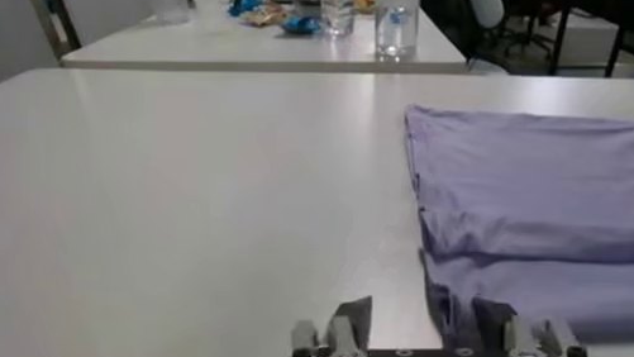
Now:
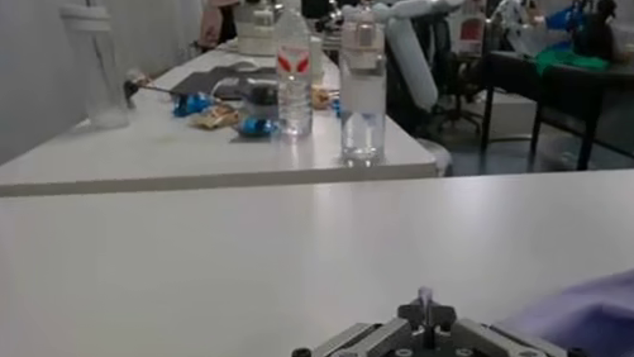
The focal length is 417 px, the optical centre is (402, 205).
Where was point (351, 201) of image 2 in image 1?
[371, 88]
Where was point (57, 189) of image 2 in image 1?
[126, 68]
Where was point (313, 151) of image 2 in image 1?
[350, 48]
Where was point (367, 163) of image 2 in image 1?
[397, 60]
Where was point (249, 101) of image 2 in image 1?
[299, 3]
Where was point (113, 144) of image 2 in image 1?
[173, 36]
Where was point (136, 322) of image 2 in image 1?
[174, 160]
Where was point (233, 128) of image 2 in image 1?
[280, 26]
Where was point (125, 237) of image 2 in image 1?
[174, 104]
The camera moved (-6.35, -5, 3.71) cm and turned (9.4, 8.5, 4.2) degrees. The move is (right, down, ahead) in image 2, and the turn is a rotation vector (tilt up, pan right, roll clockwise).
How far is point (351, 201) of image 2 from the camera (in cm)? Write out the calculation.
Same point in image 1: (371, 88)
Lens distortion: small
Without the rotation = (371, 88) rotated by (-9.4, -8.5, -4.2) degrees = (304, 162)
Parallax in x = 304 - 351 = -47 px
Pixels from centre = 304 - 402 = -98 px
Depth = (focal length * move right - pixels from centre * move ahead) / parallax = (417 * (-6.35) - (-98) * 3.71) / (-47) = (-2647.95 - (-363.58)) / (-47) = -2284.37 / (-47) = 48.6 cm
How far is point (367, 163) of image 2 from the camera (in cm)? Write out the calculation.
Same point in image 1: (397, 60)
Lens distortion: small
Without the rotation = (397, 60) rotated by (-9.4, -8.5, -4.2) degrees = (328, 135)
Parallax in x = 328 - 367 = -39 px
Pixels from centre = 328 - 402 = -74 px
Depth = (focal length * move right - pixels from centre * move ahead) / parallax = (417 * (-6.35) - (-74) * 3.71) / (-39) = (-2647.95 - (-274.54)) / (-39) = -2373.41 / (-39) = 60.9 cm
